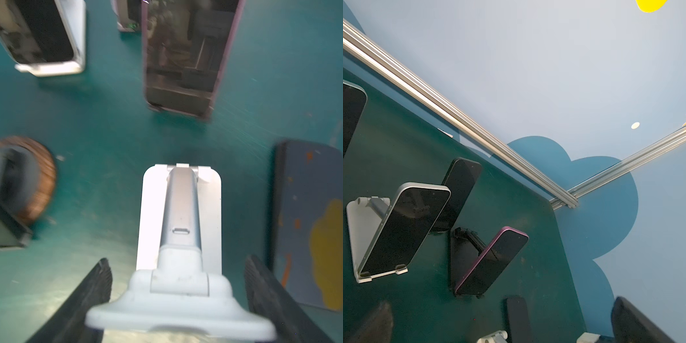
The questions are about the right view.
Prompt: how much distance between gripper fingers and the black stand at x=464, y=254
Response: roughly 36.2 cm

